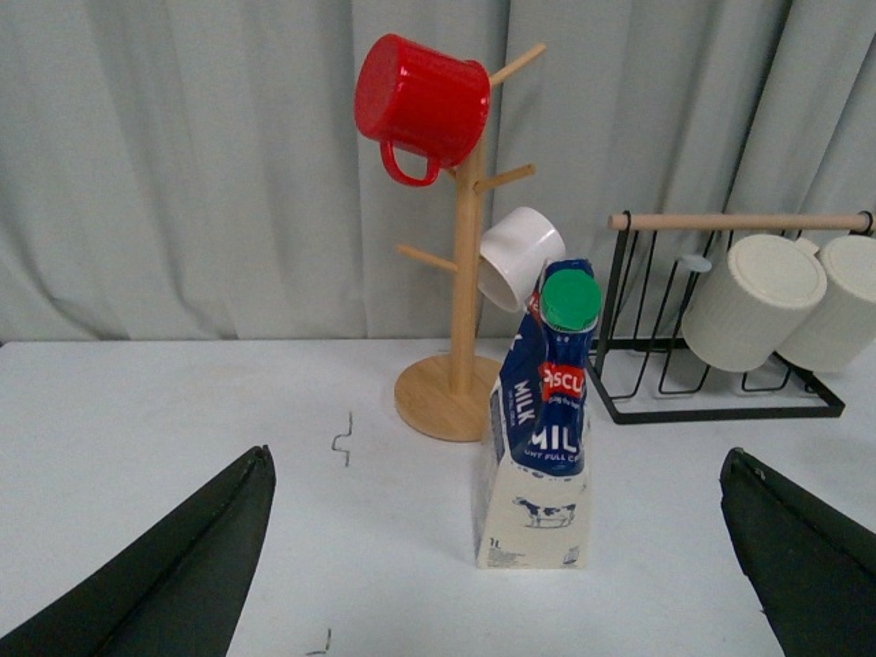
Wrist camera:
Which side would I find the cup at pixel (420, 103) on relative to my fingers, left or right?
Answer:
left
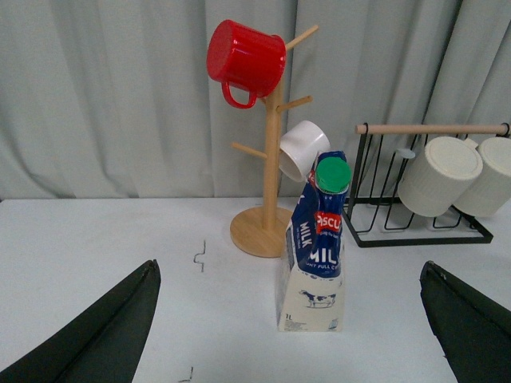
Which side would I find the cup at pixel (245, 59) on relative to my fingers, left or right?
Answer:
left
